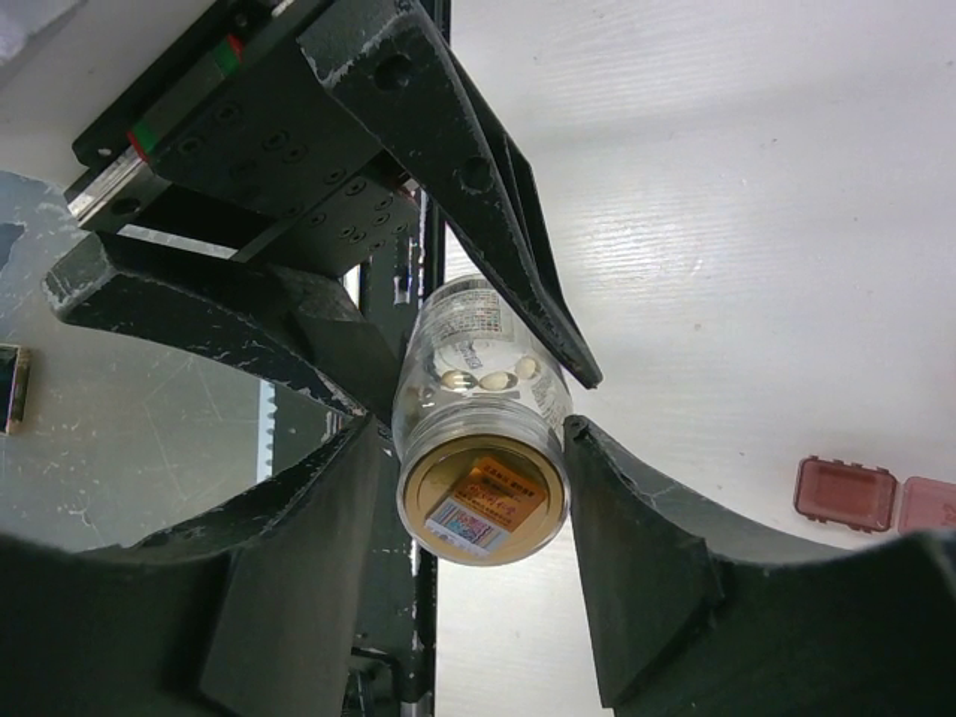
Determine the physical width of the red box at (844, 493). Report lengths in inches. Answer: 1.1
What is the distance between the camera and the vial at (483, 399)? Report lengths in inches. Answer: 5.3
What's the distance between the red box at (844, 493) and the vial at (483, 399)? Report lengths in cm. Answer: 21.5
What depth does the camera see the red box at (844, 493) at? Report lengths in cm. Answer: 26.2
